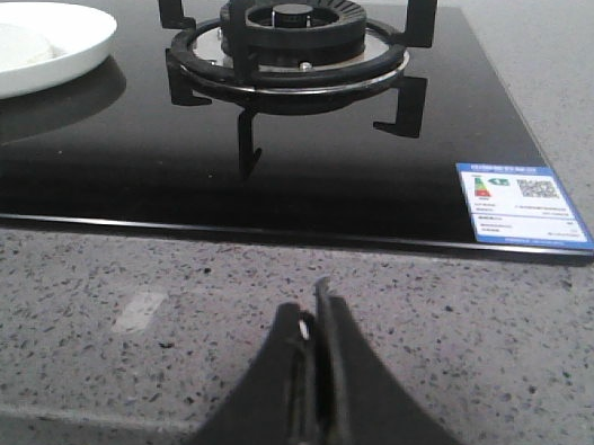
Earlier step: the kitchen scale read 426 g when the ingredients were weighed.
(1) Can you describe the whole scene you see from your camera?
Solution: A glossy black gas cooktop with a round burner is set into a speckled grey and pink countertop. A white dish is partly visible at the upper left, and a blue and white sticker with a QR code is on the cooktop's right side. Dark, blurry gripper tips reach in from the bottom of the view.
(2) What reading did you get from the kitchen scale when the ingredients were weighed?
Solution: The kitchen scale read 426 g.
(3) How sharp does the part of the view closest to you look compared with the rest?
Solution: Blurry and out of focus
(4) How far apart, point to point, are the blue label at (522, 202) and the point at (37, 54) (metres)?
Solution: 0.314m
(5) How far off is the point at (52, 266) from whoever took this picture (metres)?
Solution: 0.222m
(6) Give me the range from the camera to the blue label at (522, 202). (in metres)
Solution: 0.249m
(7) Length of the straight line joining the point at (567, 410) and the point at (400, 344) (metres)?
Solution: 0.052m
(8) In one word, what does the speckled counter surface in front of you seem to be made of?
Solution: Stone
